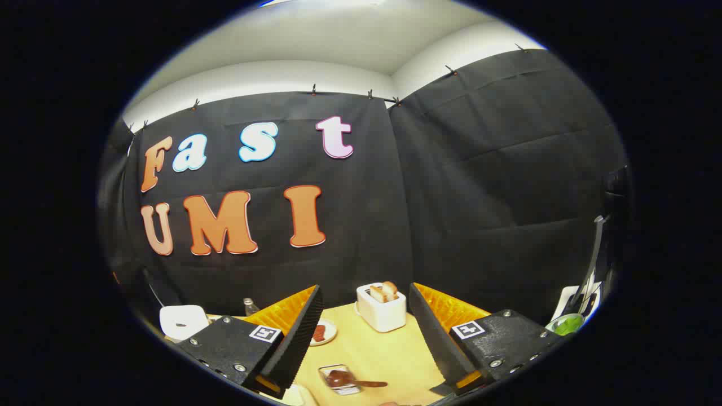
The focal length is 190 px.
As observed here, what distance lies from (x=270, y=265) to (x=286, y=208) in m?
0.30

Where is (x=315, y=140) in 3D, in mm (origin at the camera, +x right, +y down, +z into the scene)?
(-227, -358, 802)

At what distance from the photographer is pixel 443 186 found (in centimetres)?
80.6

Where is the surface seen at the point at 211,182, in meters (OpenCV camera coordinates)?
(-0.670, -0.118, 0.579)

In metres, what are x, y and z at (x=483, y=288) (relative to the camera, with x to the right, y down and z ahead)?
(0.543, 0.422, 0.590)

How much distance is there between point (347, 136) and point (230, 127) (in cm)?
61.8

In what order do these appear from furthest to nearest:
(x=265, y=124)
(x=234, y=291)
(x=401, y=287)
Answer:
(x=401, y=287)
(x=265, y=124)
(x=234, y=291)

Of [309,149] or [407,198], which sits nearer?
[309,149]

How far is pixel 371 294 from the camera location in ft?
1.87

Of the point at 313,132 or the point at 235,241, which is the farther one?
the point at 313,132

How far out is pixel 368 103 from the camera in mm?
964

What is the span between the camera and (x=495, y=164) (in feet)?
1.88

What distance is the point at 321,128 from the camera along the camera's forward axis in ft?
2.67

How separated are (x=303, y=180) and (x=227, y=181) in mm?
361

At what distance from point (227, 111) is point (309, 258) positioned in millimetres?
954

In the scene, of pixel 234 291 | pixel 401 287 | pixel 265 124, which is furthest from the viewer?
pixel 401 287

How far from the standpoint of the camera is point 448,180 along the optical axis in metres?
0.78

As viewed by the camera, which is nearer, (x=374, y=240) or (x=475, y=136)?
(x=475, y=136)

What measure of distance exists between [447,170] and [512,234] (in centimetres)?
45.6

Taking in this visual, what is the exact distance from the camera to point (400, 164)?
101.5 centimetres

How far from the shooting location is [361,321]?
57.5cm

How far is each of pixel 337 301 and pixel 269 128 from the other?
1.02 metres

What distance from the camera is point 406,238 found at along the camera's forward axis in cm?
98.2
